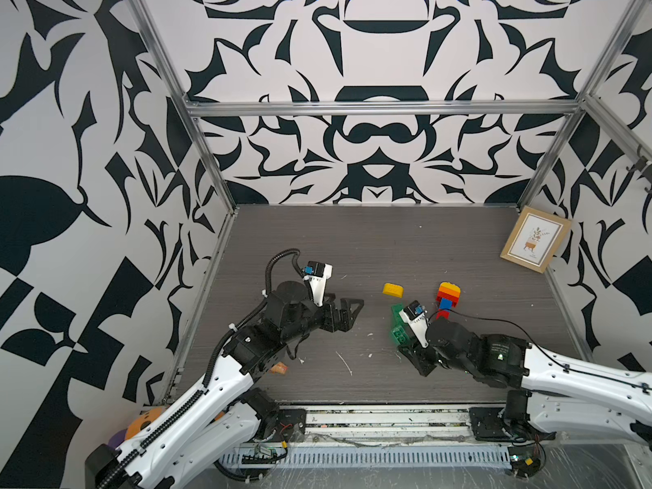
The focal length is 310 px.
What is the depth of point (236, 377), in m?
0.491
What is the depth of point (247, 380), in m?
0.496
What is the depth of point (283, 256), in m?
0.517
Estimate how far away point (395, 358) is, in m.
0.864
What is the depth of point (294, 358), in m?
0.626
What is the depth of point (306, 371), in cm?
84.3
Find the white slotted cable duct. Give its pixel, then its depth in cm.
(479, 455), 72.2 cm
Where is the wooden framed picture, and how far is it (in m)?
(537, 235), 1.009 m
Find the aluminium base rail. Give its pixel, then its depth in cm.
(325, 424), 76.6 cm
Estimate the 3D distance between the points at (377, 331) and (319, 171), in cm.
61.1
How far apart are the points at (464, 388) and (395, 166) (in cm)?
75.3
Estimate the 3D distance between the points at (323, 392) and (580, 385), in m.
0.586
